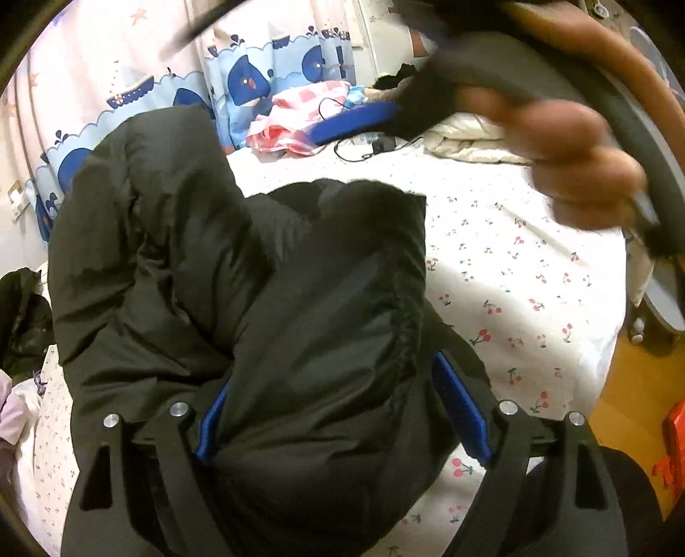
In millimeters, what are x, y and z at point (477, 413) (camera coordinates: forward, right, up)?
(69, 43, -39)

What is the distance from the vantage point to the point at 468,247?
11.41 inches

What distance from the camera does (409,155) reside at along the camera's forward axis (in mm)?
534

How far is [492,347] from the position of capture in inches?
7.79

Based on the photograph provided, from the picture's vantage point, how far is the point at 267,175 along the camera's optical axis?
0.626 meters

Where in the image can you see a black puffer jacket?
(240, 300)

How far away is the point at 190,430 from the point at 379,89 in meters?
1.467

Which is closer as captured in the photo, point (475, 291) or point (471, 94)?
point (471, 94)

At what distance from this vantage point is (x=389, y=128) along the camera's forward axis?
0.260 feet

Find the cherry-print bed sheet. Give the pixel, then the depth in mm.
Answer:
(514, 266), 251 mm

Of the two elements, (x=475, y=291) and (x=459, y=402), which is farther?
(x=475, y=291)

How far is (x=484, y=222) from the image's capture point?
12.33 inches

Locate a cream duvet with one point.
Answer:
(471, 137)

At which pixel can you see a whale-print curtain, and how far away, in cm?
(248, 82), 71.0 cm

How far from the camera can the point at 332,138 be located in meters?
0.083

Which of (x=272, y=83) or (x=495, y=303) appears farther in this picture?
(x=272, y=83)

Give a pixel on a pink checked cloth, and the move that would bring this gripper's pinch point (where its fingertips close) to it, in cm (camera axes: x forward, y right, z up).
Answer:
(300,116), offset (60.1, -13.7, 59.9)

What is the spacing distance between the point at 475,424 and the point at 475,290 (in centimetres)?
20.6

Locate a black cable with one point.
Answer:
[344, 158]

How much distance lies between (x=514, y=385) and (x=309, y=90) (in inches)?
41.27

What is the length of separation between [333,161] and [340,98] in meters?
0.387

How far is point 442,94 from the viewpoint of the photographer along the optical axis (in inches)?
2.52

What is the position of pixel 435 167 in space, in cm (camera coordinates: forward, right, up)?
(45.7, 18.1, 23.5)
